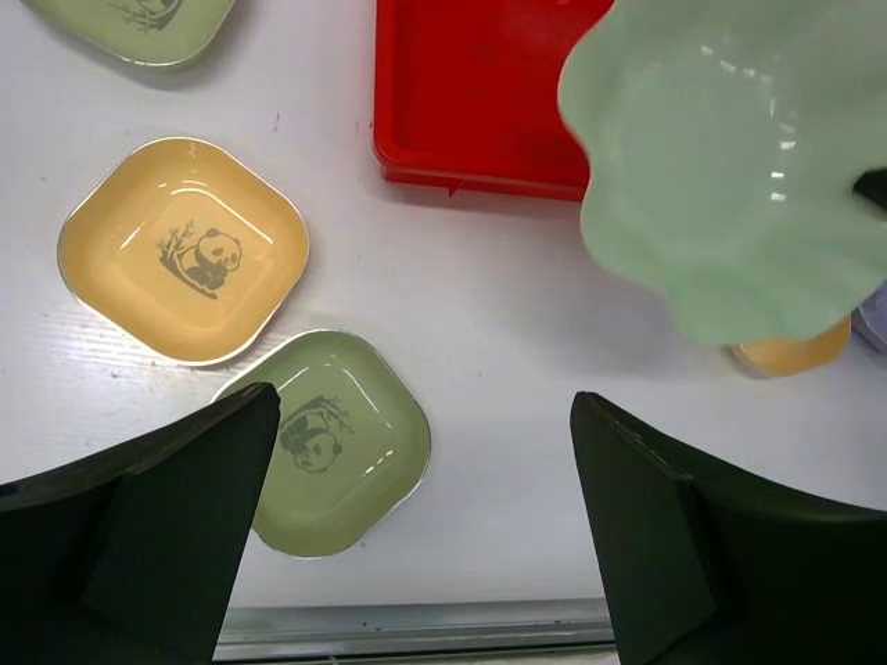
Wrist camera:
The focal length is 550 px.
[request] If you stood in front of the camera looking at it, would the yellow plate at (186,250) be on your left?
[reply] no
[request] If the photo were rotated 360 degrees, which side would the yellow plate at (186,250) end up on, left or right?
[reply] left
